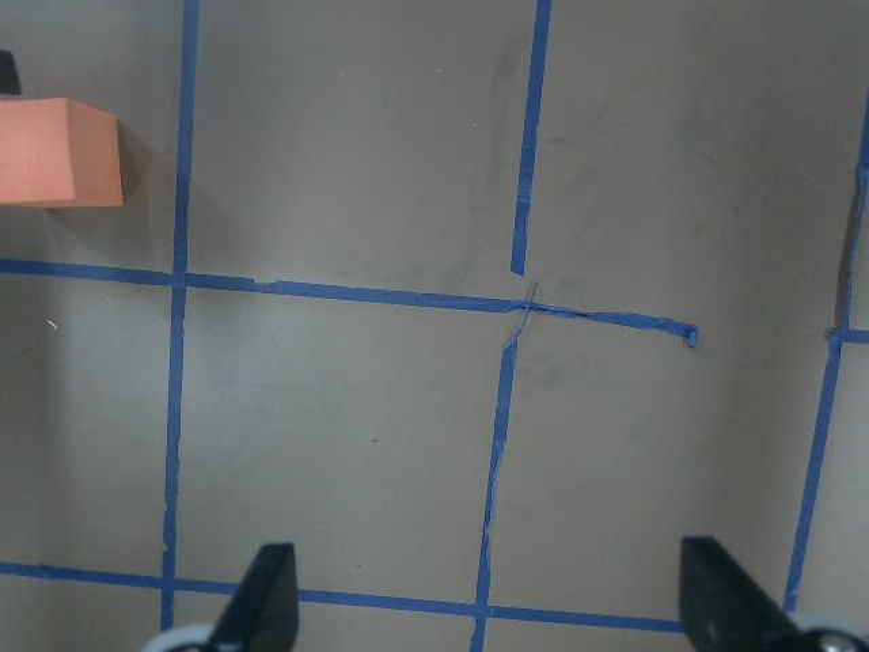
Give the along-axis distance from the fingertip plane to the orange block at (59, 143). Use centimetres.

23.9 cm.

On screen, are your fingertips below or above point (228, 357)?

Below.

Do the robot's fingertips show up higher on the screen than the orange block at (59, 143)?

No.

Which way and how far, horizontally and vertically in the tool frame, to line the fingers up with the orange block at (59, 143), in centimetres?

Left 24.6 cm / up 14.7 cm.

